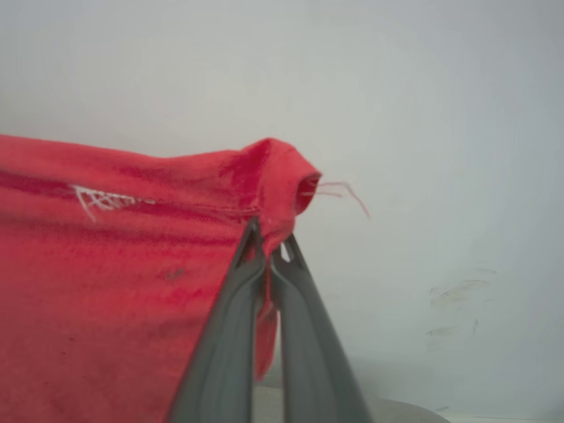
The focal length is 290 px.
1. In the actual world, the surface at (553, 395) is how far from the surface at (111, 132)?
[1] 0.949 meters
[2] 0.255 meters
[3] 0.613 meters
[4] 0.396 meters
[1]
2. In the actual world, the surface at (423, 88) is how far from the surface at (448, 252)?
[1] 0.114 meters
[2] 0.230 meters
[2]
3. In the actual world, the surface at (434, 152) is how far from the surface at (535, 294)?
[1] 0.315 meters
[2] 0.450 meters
[1]
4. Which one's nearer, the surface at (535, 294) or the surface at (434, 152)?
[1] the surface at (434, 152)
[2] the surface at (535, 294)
[1]
